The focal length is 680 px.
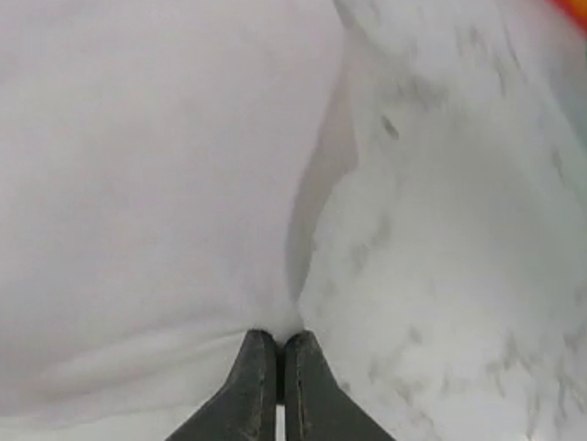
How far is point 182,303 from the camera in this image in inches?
15.24

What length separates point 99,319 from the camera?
39.4 centimetres

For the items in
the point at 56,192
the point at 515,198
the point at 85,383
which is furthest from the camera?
the point at 56,192

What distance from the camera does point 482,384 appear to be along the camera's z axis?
0.34m

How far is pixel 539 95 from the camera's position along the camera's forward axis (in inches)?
14.84

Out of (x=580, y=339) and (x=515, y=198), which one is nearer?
(x=580, y=339)

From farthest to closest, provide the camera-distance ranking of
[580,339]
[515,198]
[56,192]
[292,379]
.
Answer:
[56,192], [515,198], [580,339], [292,379]

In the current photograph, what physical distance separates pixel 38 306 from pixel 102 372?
5.9 centimetres

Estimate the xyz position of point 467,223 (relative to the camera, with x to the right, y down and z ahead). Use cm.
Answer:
(9.4, 0.2, 36.5)

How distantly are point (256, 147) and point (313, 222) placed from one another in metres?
0.06

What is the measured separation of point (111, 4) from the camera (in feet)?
1.50

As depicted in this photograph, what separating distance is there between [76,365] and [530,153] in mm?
284

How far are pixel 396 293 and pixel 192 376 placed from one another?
123 mm

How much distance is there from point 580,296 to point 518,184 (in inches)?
2.66

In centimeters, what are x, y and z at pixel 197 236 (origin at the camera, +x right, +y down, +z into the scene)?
(-5.6, 0.9, 39.7)

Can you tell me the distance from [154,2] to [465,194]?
9.47 inches

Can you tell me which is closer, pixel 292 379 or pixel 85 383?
pixel 292 379

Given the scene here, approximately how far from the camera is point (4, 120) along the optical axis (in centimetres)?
45.1

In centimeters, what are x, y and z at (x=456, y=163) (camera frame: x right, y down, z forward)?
(9.0, -3.1, 37.6)

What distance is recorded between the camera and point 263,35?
42.6 cm

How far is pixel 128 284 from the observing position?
0.40m

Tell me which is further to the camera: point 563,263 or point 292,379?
point 563,263

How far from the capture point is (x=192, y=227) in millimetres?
399
